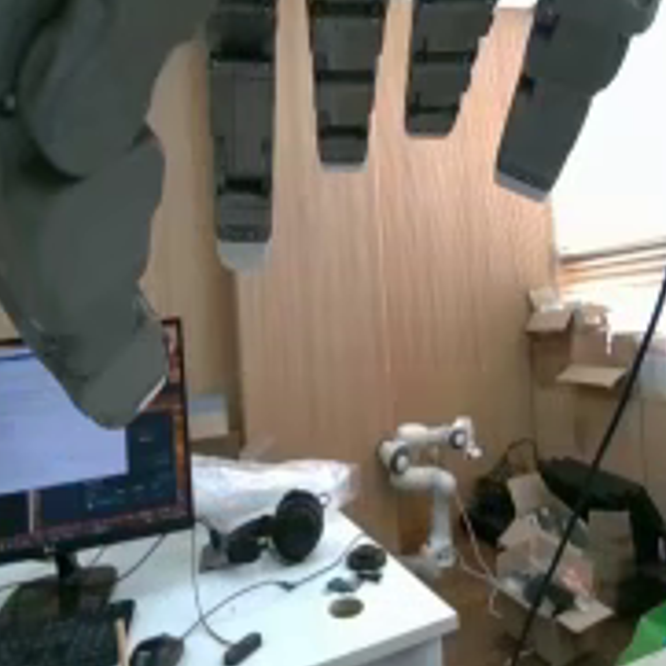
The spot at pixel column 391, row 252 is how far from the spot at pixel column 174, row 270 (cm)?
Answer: 125.1
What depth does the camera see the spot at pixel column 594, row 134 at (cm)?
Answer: 325.7
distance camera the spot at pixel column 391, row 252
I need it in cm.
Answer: 300.7
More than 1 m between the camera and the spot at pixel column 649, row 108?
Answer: Yes.
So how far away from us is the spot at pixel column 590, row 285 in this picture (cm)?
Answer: 321.8
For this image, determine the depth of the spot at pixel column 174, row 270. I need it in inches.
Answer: 106.8
